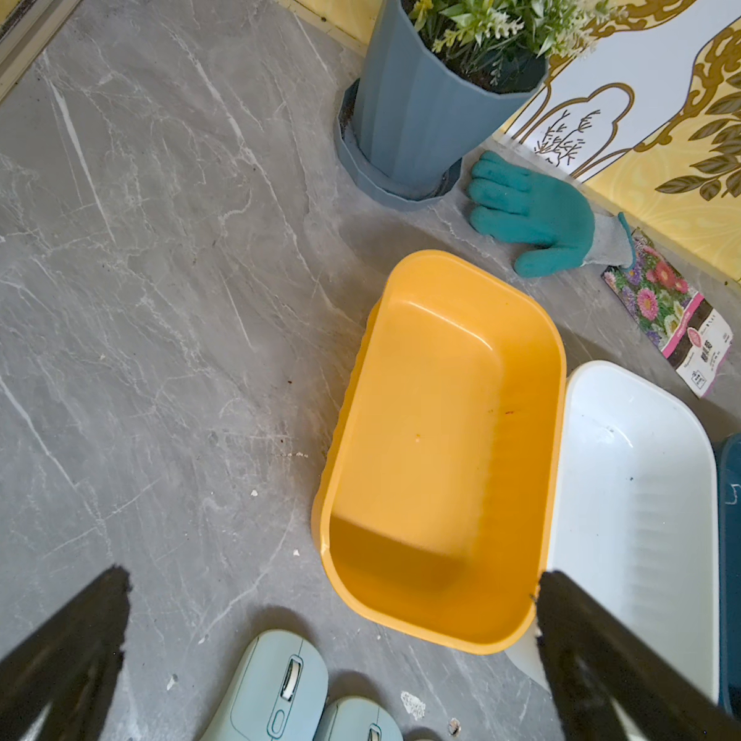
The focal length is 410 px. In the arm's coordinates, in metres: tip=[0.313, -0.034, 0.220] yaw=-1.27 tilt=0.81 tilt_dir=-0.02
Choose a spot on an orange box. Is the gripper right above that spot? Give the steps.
Orange box: pixel (442, 448)
Where the gripper would land: (229, 527)
Error right in the image ≈ 0.171 m
Error up in the image ≈ 0.055 m
Image right, in the arm's axes = (cos(yaw), sin(yaw)) = (cos(-1.27), sin(-1.27)) = (0.296, -0.955)
Image up, in the arm's axes = (-sin(yaw), cos(yaw)) = (0.955, 0.296)
Move = error right × image right + error up × image up = 0.171 × (0.296, -0.955) + 0.055 × (0.955, 0.296) = (0.103, -0.147) m
Target = tip + move = (0.313, -0.034) + (0.103, -0.147) = (0.416, -0.181) m
Distance to move = √(0.103² + (-0.147)²) = 0.179 m
Lined up (within 0.02 m)? 0.179 ≥ 0.02, so no
